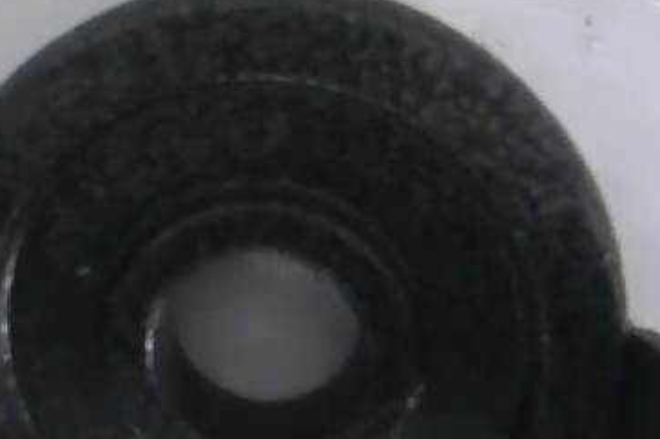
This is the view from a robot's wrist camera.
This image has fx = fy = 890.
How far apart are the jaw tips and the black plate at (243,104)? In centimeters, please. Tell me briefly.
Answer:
Close to 4.2 centimeters.
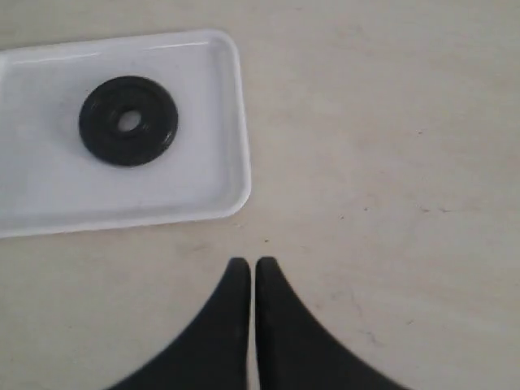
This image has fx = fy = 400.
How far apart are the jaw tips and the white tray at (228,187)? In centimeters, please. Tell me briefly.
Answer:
Close to 24.4 centimeters.
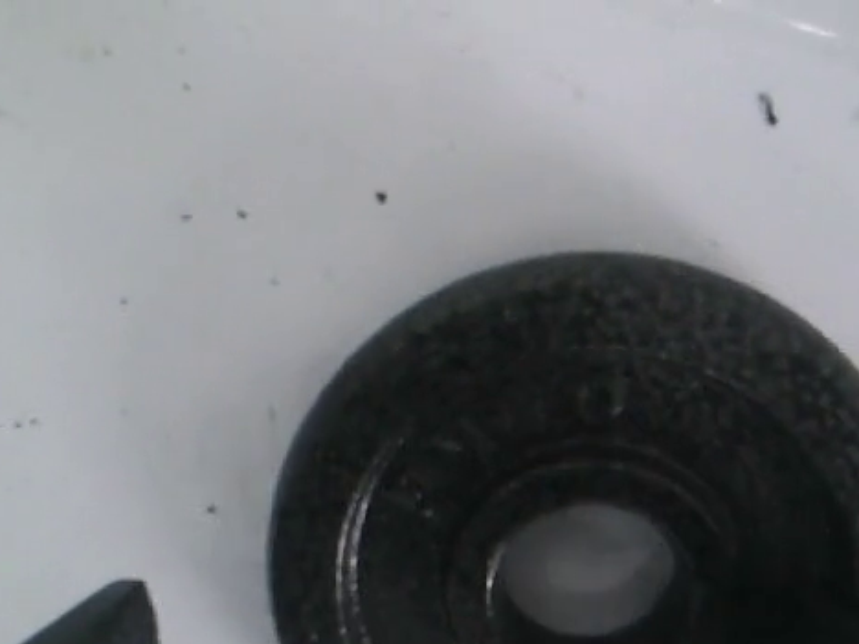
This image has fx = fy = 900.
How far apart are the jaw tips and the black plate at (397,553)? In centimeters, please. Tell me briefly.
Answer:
Close to 1.6 centimeters.
